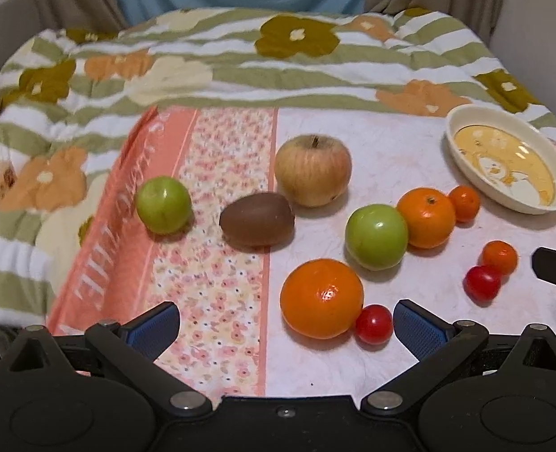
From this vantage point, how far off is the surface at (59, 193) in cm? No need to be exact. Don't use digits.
sixty-one centimetres

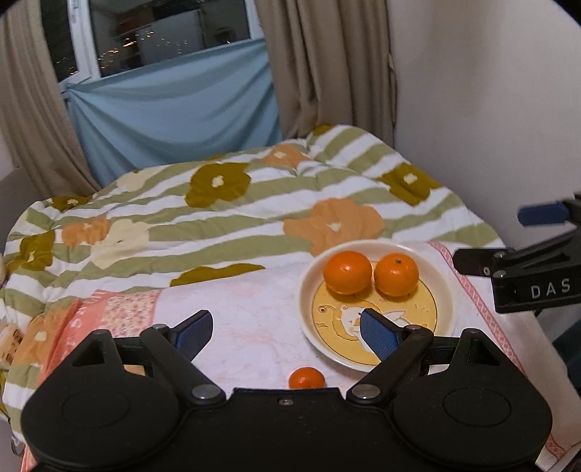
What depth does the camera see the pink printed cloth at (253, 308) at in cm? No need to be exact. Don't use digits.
thirty-five centimetres

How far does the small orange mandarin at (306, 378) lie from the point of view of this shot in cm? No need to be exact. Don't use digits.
twenty-four centimetres

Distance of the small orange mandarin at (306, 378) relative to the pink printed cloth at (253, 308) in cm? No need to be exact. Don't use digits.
fourteen centimetres

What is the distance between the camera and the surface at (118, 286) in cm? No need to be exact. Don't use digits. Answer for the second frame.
sixty-nine centimetres

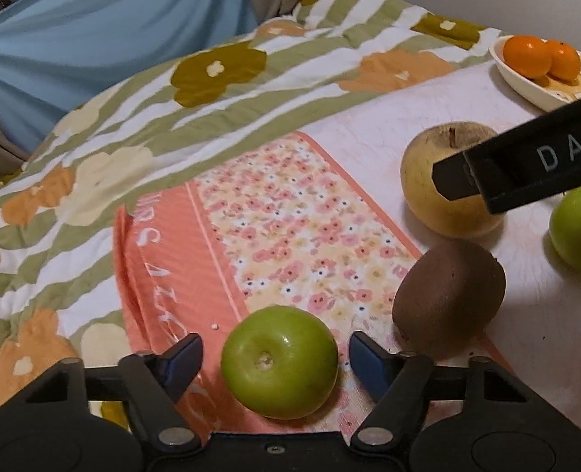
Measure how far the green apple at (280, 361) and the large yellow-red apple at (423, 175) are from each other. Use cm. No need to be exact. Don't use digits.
twelve centimetres

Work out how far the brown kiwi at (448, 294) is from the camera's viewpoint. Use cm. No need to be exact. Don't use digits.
fourteen centimetres

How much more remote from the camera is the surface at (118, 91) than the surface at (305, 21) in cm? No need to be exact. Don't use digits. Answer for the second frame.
twenty-two centimetres

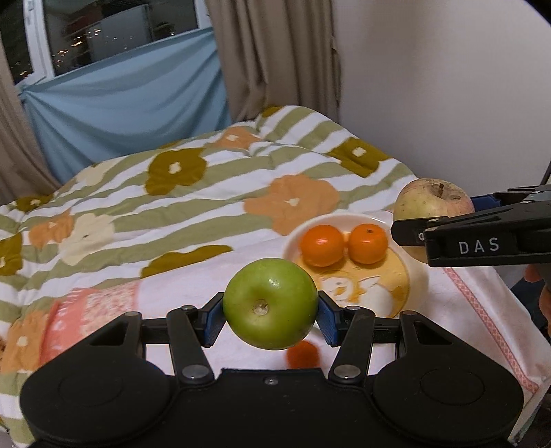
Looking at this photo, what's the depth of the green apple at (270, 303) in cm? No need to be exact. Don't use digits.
twelve centimetres

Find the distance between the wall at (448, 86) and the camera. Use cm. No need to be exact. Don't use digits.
sixty-four centimetres

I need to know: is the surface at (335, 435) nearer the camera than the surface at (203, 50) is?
yep

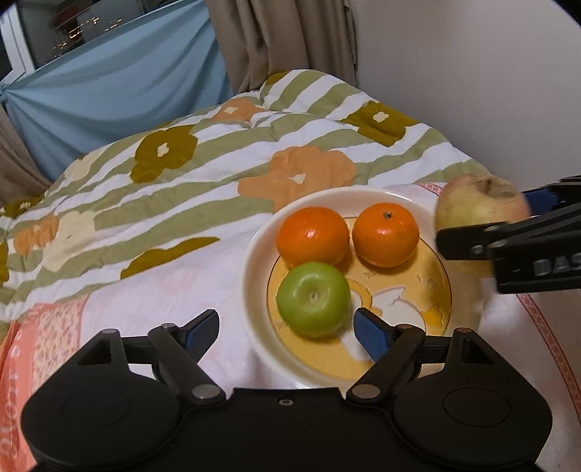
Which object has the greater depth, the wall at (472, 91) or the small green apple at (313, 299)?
the wall

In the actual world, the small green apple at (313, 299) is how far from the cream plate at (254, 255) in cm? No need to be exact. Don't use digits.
eight centimetres

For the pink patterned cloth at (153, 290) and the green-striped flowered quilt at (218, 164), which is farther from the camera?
the green-striped flowered quilt

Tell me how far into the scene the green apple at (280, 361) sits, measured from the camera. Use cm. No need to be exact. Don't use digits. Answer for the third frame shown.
thirteen centimetres

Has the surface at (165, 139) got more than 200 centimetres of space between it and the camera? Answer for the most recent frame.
nope

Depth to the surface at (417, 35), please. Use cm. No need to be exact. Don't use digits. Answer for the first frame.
one hundred two centimetres

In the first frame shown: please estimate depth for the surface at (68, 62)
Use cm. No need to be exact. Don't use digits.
eighty-three centimetres

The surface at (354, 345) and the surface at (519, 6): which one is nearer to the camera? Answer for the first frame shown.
the surface at (354, 345)

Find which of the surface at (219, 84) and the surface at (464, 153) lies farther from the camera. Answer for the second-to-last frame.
the surface at (219, 84)

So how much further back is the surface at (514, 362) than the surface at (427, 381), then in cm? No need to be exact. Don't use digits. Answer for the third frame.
six centimetres

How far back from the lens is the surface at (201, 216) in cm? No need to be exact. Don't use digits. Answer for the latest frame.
fifty-eight centimetres

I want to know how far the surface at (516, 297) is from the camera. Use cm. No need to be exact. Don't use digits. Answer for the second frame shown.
nine centimetres

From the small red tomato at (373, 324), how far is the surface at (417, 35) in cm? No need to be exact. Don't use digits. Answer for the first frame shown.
one hundred twenty centimetres

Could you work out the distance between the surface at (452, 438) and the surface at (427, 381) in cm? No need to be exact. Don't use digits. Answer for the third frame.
three centimetres

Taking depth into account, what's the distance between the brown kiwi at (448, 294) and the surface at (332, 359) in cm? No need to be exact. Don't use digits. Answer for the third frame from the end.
six centimetres

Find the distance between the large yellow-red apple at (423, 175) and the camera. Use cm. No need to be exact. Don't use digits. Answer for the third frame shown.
seventeen centimetres

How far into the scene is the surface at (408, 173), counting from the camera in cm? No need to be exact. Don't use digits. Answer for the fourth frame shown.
seventy-two centimetres

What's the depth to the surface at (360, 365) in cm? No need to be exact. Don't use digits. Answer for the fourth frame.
six centimetres

